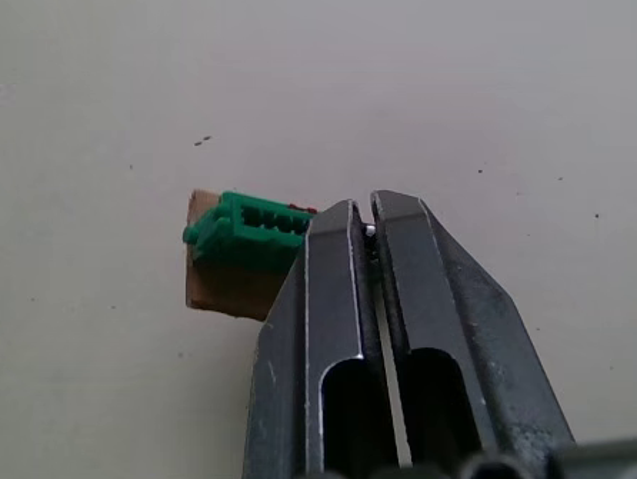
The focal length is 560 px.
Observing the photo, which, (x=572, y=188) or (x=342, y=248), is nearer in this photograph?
(x=342, y=248)

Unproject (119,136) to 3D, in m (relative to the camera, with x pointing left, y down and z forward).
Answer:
(0.054, -0.028, 0.149)

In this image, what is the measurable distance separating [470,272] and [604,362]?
0.05m

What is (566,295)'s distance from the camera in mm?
114

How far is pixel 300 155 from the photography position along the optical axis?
0.14 m

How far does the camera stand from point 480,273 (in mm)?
75

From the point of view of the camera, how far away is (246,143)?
0.467 ft

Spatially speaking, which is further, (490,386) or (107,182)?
(107,182)

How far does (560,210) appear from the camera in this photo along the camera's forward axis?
0.397 ft

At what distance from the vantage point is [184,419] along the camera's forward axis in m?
0.11

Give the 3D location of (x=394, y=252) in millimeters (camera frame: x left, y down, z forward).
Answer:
(-11, 2, 80)

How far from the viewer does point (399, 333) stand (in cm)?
6.8

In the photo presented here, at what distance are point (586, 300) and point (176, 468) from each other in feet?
0.28

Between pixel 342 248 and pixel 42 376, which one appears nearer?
pixel 342 248

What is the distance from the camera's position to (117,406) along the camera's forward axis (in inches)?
4.63

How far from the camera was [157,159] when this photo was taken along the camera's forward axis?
14.4cm

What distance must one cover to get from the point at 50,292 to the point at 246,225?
6.9 cm

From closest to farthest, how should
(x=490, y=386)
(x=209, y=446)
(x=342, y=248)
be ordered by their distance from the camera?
(x=490, y=386)
(x=342, y=248)
(x=209, y=446)

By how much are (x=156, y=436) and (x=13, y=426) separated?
0.03 m

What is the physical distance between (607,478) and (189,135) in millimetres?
123

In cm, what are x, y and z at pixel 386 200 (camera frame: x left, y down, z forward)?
(-1.2, -0.7, 9.7)

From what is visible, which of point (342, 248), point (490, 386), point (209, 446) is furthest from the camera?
point (209, 446)
